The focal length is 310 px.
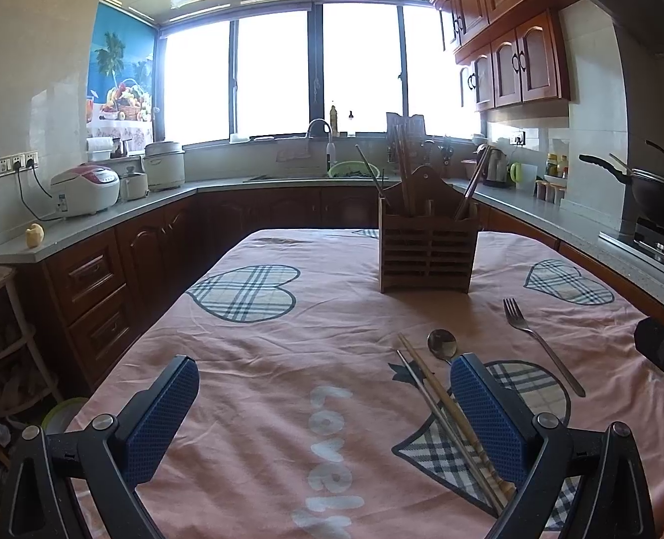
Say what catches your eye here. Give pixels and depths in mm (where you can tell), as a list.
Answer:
- sink (289,178)
- chopsticks (442,419): 231 mm
- table (270,375): 285 mm

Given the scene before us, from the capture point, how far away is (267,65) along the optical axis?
194.8 cm

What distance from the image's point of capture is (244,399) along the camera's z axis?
256 millimetres

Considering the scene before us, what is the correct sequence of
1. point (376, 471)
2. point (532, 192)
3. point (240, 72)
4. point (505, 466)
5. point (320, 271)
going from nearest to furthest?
point (505, 466)
point (376, 471)
point (320, 271)
point (532, 192)
point (240, 72)

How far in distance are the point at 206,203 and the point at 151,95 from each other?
1.342 m

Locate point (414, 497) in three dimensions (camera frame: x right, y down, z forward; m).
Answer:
(0.056, 0.149, 0.165)

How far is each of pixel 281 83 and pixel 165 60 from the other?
1.086m

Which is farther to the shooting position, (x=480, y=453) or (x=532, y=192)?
(x=532, y=192)

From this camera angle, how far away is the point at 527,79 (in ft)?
3.886

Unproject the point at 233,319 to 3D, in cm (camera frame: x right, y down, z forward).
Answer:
(-12.3, 6.3, 38.5)

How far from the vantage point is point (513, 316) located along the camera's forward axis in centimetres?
38.8

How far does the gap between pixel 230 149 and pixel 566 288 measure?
212.6 cm

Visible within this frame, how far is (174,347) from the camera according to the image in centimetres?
32.2

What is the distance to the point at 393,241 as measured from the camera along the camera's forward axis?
0.459 m

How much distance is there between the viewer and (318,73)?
76.55 inches

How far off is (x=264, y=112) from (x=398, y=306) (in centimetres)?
212.0

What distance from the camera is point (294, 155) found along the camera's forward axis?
6.467ft

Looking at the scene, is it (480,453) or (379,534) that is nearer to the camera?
(379,534)
